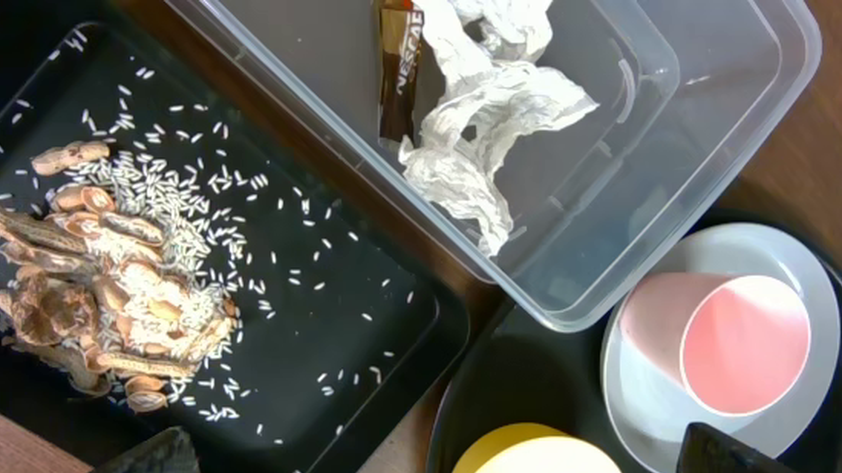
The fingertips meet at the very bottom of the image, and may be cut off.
the brown wrapper up/down from approach axis (gripper frame): Up 7cm.
TCP lateral offset to the brown wrapper: Left 2cm.
the white tissue at x=513, y=98 vert. offset from the gripper axis, wrist cam: Up 4cm.
side offset from the jaws to the white tissue at x=513, y=98: Right 4cm.
